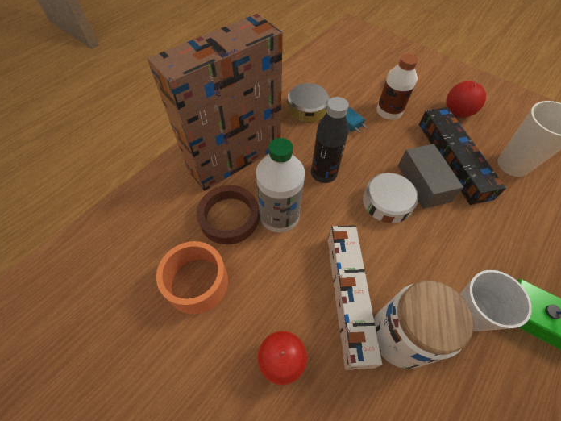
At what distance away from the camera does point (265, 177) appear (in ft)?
1.43

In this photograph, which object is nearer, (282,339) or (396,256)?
(282,339)

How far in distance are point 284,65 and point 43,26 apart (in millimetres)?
1928

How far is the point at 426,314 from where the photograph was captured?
353 millimetres

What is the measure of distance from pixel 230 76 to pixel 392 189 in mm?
307

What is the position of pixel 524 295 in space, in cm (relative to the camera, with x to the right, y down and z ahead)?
(30.7, 10.7, 41.3)

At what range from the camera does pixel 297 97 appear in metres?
0.66

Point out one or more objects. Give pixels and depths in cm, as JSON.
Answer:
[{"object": "cup", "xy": [496, 301], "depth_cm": 45.2}, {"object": "bottle", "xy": [398, 88], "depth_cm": 61.5}, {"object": "can", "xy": [307, 102], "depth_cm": 64.9}]

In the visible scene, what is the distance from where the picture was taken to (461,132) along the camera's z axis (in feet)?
2.00

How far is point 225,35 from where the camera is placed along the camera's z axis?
1.436 ft

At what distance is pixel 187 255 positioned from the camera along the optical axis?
0.49 m

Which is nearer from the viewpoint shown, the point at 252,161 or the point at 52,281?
the point at 52,281

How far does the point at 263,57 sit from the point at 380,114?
0.33m

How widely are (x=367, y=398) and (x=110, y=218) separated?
47.3 cm

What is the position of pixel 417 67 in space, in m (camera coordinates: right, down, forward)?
(0.320, -0.334, 0.769)

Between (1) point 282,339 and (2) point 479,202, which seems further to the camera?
(2) point 479,202

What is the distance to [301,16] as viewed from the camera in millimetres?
1983

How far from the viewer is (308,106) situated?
64.3 centimetres
